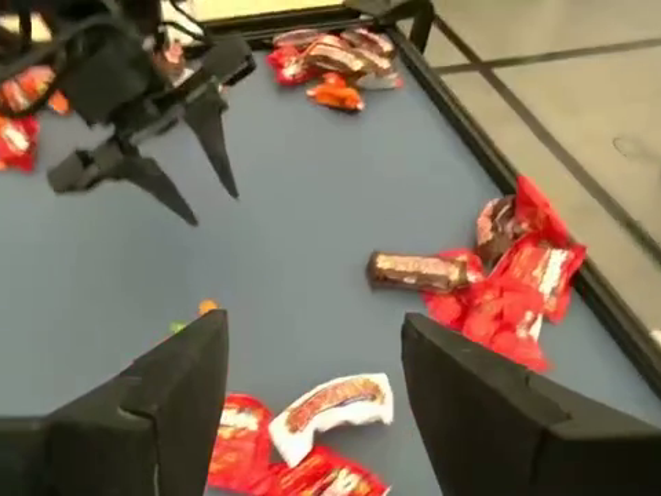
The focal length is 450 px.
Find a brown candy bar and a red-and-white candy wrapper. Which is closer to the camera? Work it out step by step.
Brown candy bar: at (416, 273), depth: about 41.3 cm
Red-and-white candy wrapper: at (351, 400), depth: about 32.7 cm
Depths: 32.7 < 41.3
Closer: red-and-white candy wrapper
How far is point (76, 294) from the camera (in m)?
0.416
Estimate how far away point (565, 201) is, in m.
1.640
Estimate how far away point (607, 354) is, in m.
0.387
